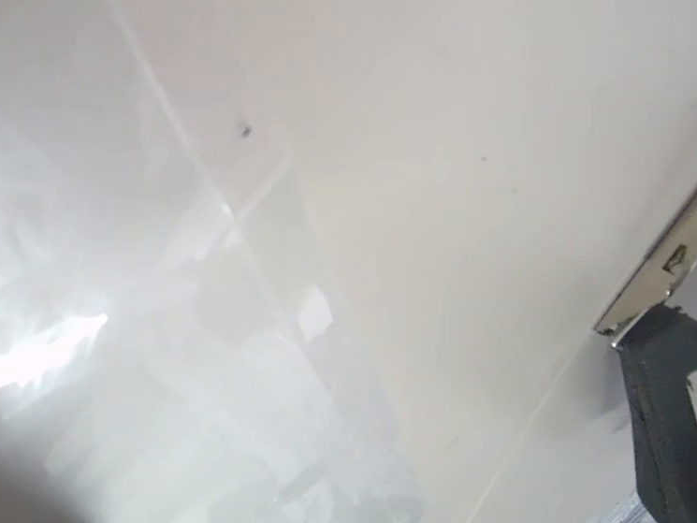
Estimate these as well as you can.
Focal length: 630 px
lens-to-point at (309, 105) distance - 7.1 cm
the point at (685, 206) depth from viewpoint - 21.6 cm
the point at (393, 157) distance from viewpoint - 8.8 cm
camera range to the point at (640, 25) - 12.1 cm
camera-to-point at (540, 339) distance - 18.4 cm
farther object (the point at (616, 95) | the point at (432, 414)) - the point at (432, 414)
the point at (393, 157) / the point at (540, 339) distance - 10.8 cm
